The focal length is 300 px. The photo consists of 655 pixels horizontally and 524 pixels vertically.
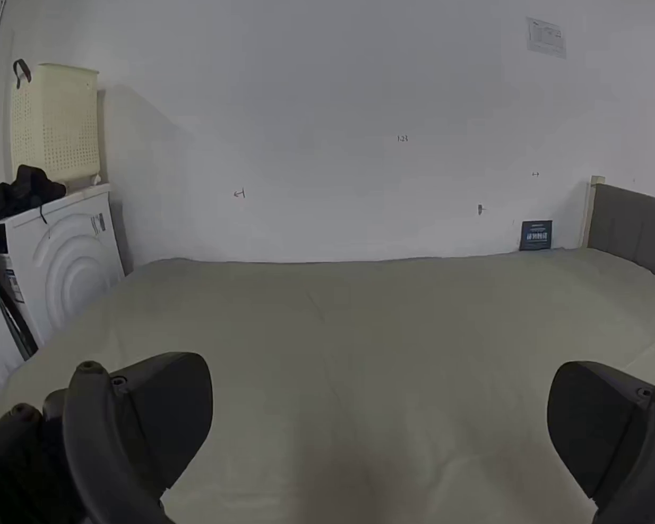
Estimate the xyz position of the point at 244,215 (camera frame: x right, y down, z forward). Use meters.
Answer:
(-0.338, -0.177, 1.188)

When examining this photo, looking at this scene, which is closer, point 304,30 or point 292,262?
point 304,30

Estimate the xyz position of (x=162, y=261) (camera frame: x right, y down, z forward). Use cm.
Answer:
(-71.3, 1.8, 119.9)

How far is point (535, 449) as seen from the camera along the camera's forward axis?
345 mm

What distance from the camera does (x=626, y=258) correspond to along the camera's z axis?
78.4 cm

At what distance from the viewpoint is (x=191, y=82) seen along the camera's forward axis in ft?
3.277

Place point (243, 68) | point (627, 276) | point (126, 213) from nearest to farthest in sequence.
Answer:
point (627, 276) → point (243, 68) → point (126, 213)

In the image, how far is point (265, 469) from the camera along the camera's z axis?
1.302 ft

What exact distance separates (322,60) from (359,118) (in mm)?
267

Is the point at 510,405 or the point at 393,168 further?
the point at 393,168

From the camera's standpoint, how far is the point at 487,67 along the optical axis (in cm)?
89.2

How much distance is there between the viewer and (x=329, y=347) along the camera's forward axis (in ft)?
2.216

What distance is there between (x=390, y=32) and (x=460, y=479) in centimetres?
129.5

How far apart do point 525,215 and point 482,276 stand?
1.459 feet

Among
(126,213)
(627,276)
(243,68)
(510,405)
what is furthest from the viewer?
(126,213)

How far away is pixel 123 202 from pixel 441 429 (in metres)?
1.476

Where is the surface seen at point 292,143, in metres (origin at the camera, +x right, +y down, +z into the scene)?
(-0.141, -0.437, 1.071)

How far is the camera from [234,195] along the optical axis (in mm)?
1160

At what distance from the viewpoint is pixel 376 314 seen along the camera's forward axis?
31.34 inches

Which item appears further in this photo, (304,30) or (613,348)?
(304,30)

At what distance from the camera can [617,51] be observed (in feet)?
2.389

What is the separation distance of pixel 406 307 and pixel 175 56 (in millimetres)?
1290

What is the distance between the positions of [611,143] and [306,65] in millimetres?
1481
